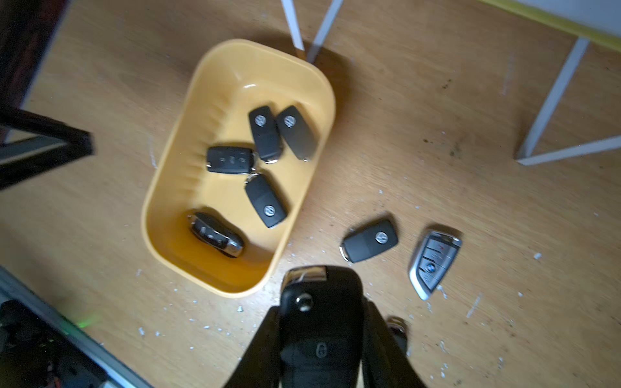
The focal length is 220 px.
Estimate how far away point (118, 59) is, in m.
0.339
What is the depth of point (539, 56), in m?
0.256
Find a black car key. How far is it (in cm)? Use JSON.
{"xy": [262, 194], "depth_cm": 27.2}
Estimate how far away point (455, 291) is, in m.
0.259
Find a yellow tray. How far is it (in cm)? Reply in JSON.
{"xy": [246, 76], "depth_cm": 28.3}
